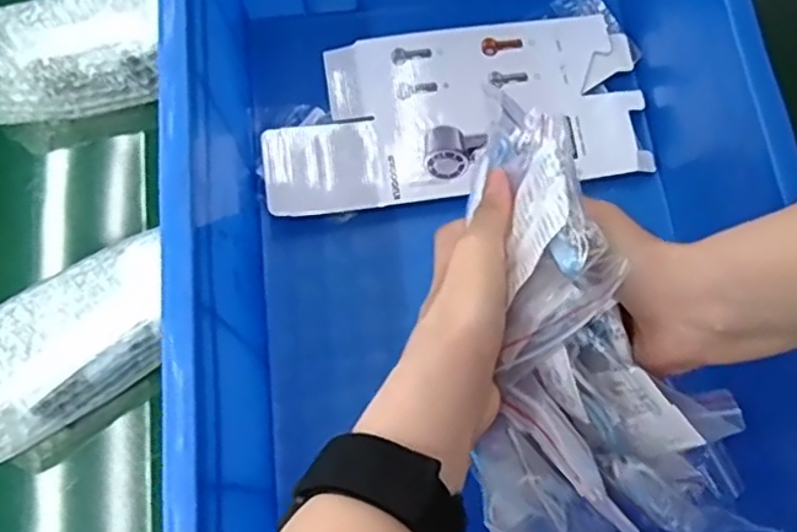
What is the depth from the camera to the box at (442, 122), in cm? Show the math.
Edges: (261, 143), (643, 93)
Physical size parallel to the image plane ≈ 29.7 cm
Size in pixels = √((643 - 261)² + (143 - 93)²) = 385 px
Focal length ≈ 720 px
Depth = focal length · physical size / size in pixels = 720 · 29.7 / 385 = 55.5 cm
